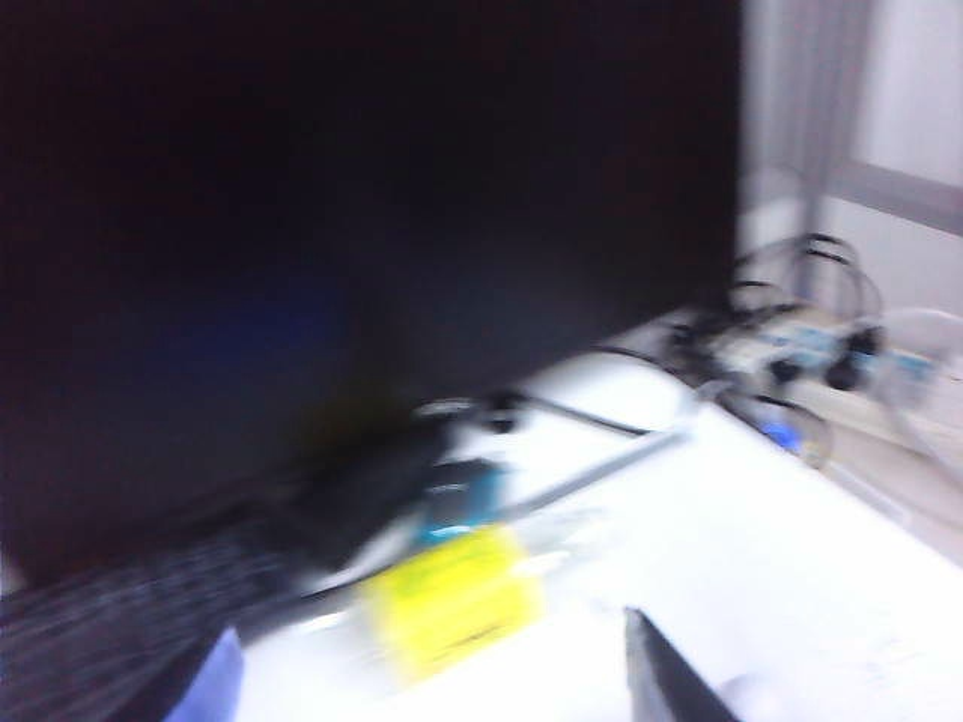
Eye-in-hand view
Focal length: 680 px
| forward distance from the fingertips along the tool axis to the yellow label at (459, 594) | 207mm. |
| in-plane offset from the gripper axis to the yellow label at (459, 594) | Left by 12mm and down by 219mm. |
